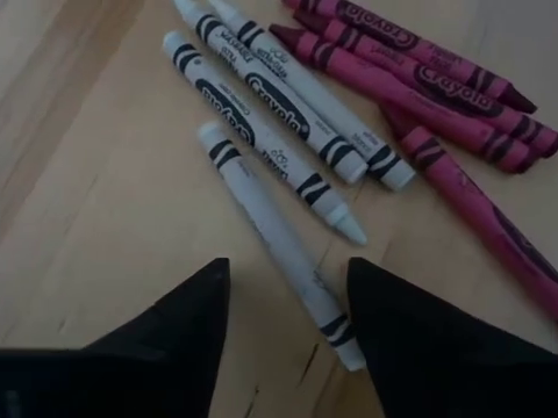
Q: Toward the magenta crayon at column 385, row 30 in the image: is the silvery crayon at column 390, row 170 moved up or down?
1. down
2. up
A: 2
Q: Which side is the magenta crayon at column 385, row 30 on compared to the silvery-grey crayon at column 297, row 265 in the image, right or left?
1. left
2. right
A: 2
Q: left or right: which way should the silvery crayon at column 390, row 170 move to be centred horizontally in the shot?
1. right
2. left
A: 2
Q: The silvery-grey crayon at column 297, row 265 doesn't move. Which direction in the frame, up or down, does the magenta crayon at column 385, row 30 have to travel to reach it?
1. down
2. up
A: 1
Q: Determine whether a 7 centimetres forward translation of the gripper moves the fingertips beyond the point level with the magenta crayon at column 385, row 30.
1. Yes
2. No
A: 1
